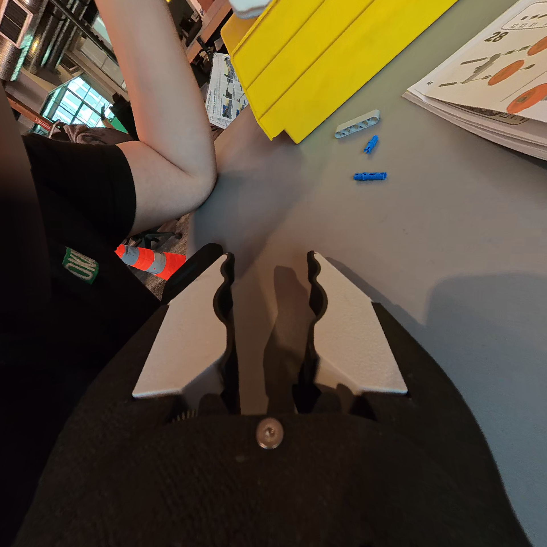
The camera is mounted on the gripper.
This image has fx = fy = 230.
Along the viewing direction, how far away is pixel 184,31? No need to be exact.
499 cm
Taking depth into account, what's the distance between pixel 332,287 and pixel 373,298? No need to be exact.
5 cm
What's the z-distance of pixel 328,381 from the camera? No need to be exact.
7 cm
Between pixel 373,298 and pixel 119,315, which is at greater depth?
pixel 119,315
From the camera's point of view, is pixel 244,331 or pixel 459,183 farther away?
pixel 244,331
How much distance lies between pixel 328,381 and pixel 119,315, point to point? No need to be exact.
22 cm
